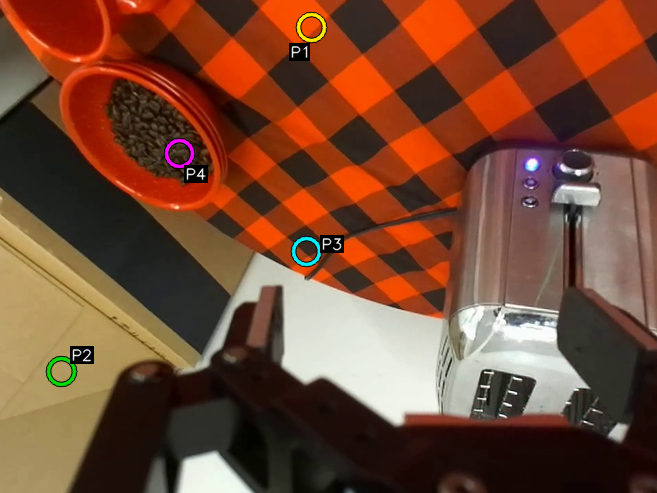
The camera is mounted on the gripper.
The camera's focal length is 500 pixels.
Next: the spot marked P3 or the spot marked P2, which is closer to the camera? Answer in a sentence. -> Between the spot marked P2 and the spot marked P3, the nearer to the camera turns out to be the spot marked P3.
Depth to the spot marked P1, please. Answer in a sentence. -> Along the camera's viewing axis, the spot marked P1 is 39.0 cm out.
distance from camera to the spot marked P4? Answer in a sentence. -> The depth at the spot marked P4 is 48.0 cm.
